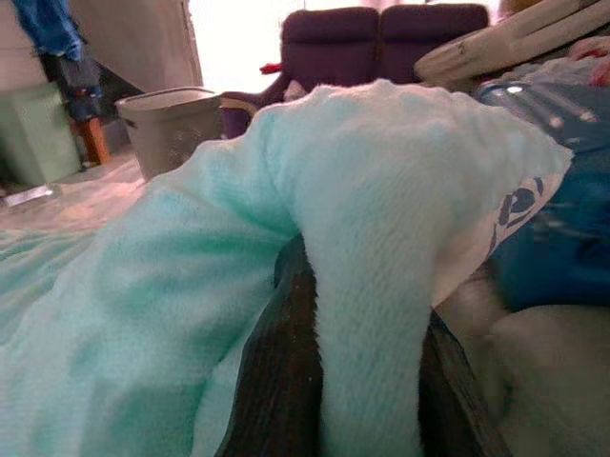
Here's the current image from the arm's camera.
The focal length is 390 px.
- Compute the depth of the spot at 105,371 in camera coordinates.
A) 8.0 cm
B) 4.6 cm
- A
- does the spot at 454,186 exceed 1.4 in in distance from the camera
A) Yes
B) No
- A
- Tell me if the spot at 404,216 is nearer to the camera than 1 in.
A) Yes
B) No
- B
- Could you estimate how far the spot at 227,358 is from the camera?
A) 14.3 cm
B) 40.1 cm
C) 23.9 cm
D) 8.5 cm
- D
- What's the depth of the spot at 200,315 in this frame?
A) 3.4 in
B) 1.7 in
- A
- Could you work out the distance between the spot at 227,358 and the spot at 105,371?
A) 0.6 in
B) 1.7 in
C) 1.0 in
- C
